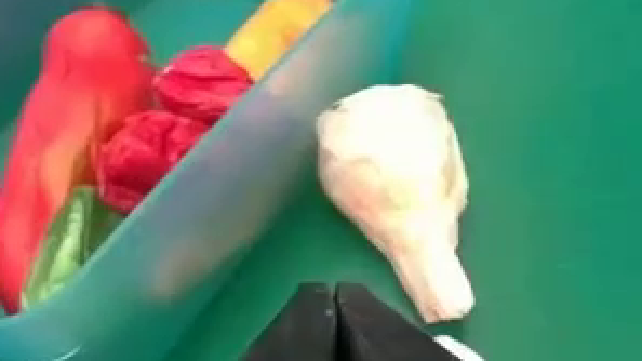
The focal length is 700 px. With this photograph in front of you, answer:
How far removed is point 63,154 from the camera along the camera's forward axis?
199 mm

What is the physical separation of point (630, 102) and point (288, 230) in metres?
0.131

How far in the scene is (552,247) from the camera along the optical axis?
0.715ft

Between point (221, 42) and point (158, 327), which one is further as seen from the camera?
point (221, 42)

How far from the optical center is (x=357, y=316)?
9.3 cm

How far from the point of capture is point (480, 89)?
0.868ft

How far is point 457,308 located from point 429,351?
0.111m

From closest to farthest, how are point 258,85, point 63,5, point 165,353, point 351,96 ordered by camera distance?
point 258,85
point 165,353
point 351,96
point 63,5

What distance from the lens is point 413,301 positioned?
0.652ft

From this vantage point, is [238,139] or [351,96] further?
[351,96]

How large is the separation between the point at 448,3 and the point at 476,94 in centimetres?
5.5

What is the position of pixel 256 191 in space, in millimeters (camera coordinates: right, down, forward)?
(-18, 3, 190)

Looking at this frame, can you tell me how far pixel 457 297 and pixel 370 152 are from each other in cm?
4.6

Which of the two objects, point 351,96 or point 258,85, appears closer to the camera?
point 258,85

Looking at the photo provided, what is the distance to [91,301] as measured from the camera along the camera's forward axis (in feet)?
0.458

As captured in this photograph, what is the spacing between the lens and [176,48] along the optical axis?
282mm

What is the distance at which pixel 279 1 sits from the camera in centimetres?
24.2

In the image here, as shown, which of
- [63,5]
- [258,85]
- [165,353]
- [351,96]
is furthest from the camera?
[63,5]

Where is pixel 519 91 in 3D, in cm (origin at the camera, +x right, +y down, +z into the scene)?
(7.1, -3.2, 26.4)

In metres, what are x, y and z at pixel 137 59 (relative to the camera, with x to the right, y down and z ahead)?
(-0.063, -0.041, 0.234)

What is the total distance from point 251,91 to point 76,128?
0.233ft

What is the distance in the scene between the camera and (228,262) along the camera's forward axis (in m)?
0.199

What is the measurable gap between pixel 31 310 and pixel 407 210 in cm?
10.7
